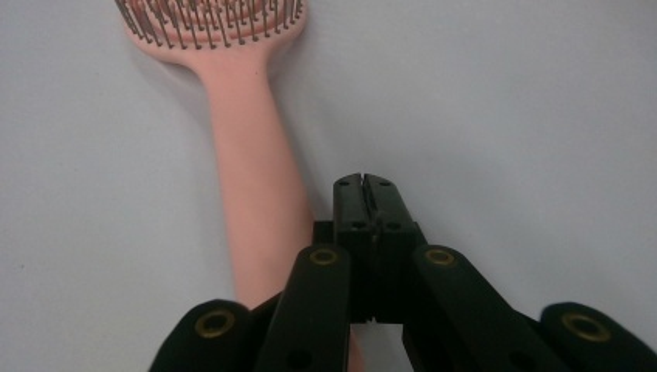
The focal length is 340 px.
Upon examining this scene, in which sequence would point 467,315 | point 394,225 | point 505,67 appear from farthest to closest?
point 505,67, point 394,225, point 467,315

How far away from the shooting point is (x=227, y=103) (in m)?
0.096

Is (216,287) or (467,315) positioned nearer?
(467,315)

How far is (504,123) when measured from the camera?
0.143 metres

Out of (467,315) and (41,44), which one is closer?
(467,315)

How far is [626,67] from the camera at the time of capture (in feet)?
0.535

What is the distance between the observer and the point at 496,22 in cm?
16.1

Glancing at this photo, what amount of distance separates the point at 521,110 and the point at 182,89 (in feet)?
0.465

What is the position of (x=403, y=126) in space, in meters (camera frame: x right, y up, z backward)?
(0.031, 0.024, -0.136)

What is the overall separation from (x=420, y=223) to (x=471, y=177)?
30 millimetres

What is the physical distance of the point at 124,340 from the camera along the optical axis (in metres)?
0.100

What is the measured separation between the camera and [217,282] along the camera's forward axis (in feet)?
0.357

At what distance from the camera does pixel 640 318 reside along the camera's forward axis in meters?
0.123

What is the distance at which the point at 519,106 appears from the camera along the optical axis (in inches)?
5.79

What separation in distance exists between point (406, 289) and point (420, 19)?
0.132 meters

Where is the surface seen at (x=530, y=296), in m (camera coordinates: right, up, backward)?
(0.073, -0.040, -0.121)

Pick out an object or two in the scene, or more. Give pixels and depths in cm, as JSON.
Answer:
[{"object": "brush handle", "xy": [259, 192], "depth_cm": 8.8}]
